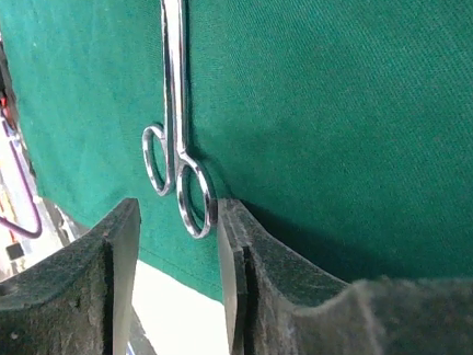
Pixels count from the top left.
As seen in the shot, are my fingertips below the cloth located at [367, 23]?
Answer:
Yes.
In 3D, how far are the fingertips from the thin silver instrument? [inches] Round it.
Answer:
Approximately 1 in.
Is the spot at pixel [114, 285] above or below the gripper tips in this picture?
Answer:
Below.
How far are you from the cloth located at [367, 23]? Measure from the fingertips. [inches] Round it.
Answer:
Approximately 3 in.
